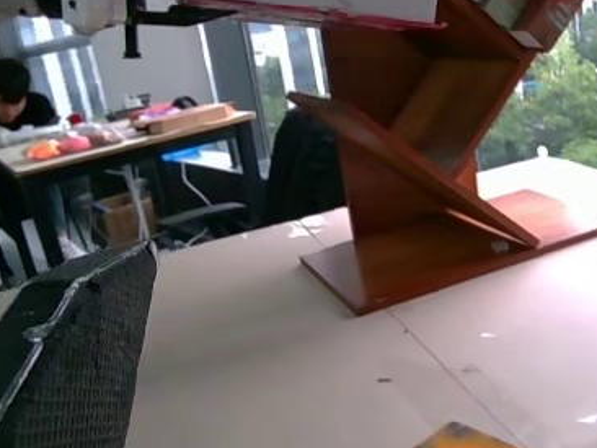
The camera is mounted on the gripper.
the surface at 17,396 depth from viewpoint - 6 cm
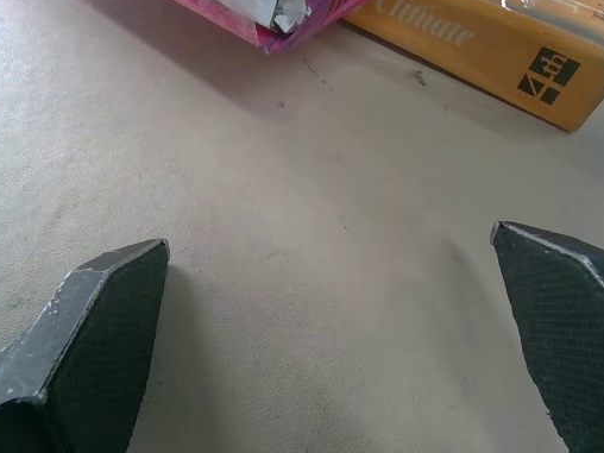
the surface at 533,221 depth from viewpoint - 13 cm
